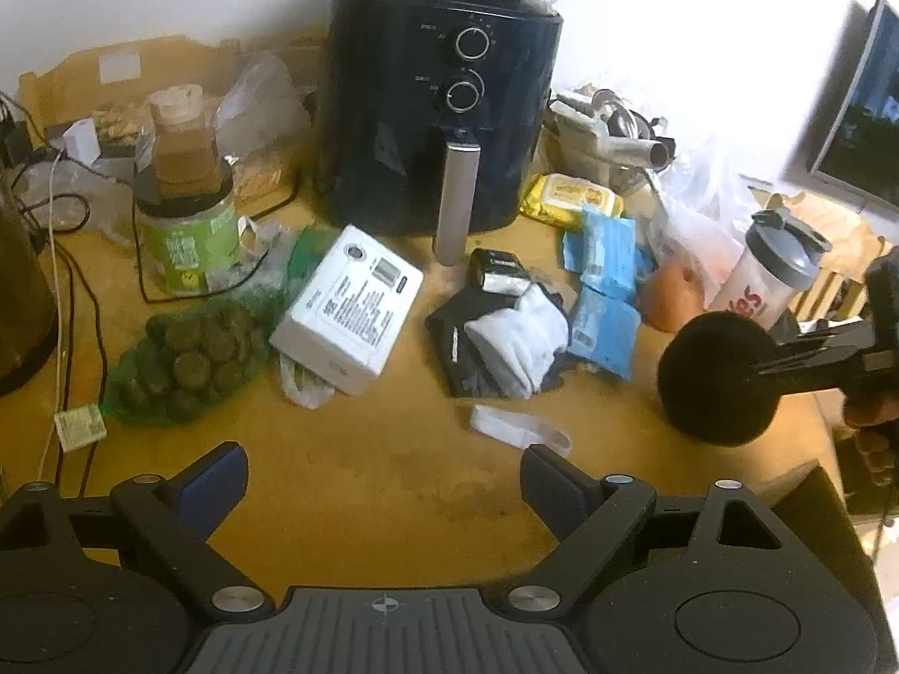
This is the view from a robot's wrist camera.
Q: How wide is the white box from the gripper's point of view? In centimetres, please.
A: ~8.3 cm
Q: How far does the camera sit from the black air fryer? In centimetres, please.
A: ~42.8 cm
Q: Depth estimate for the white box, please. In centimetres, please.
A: ~38.9 cm
